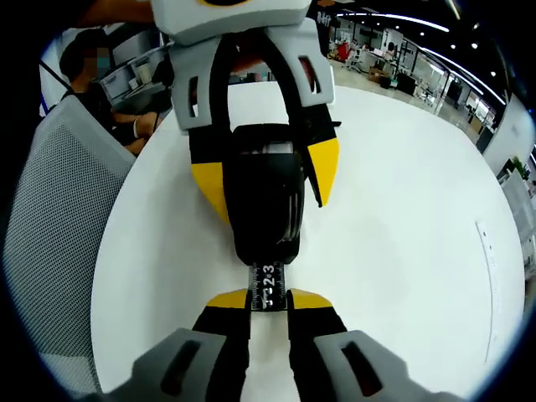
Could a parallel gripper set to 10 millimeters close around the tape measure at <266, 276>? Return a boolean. False
